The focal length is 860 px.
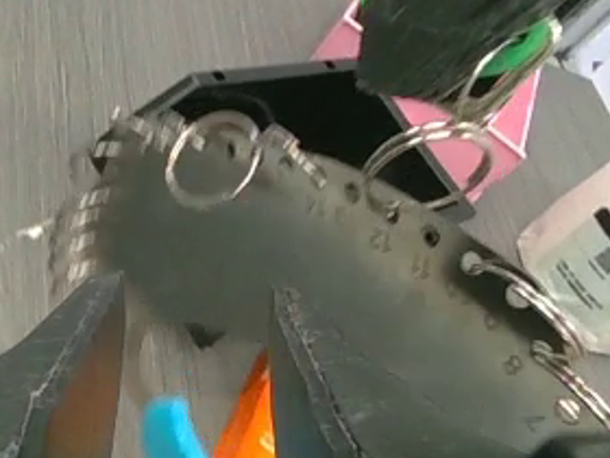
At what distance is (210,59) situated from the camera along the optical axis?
0.569 m

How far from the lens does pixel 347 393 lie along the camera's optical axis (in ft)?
0.312

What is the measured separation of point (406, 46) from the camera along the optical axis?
0.459ft

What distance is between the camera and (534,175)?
724 mm

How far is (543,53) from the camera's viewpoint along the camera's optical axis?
142 millimetres

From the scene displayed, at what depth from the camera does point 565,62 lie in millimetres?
950

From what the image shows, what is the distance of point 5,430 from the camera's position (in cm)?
7.9

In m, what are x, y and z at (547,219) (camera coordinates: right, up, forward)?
(0.171, 0.008, 0.630)

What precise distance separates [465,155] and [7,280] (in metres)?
0.318

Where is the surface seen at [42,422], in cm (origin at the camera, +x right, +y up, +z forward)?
(-2.6, -1.9, 8.2)

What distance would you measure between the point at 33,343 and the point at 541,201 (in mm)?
639

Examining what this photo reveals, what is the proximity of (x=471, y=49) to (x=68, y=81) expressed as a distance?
0.386 m

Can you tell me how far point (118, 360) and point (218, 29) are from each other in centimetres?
48.9

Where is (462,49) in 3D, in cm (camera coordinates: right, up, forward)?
(2.4, 2.8, 13.6)

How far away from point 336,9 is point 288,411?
2.063 ft

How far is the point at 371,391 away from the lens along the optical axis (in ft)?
0.318

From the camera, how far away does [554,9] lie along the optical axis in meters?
0.137
